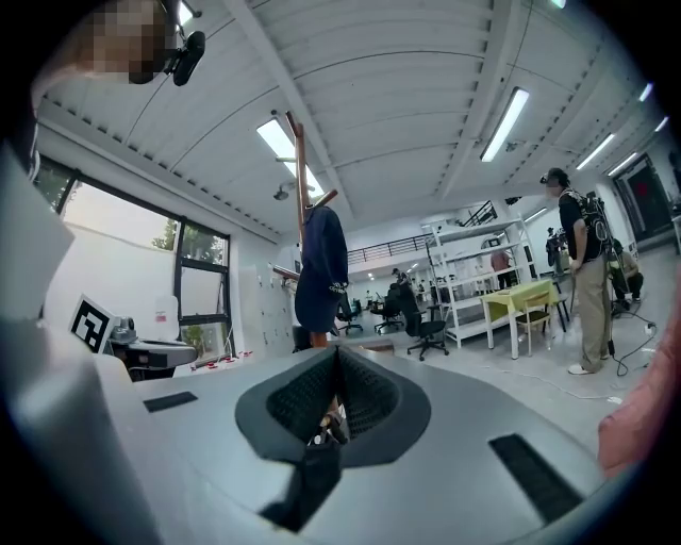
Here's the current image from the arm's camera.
| the spot at pixel (285, 209) depth | 9.1 ft |
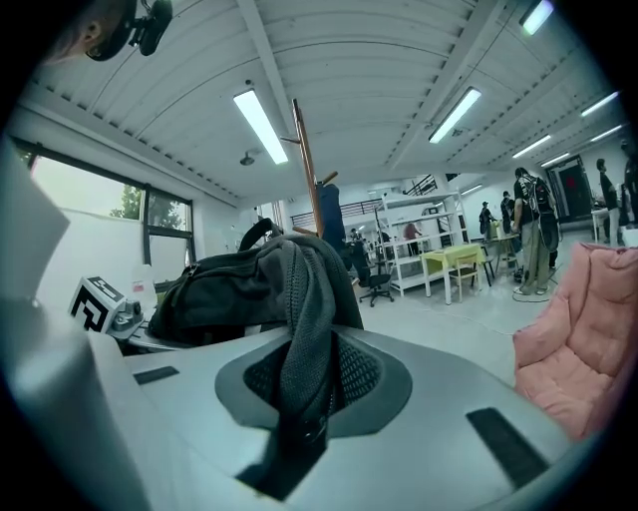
| the spot at pixel (240, 181) depth | 8.8 ft |
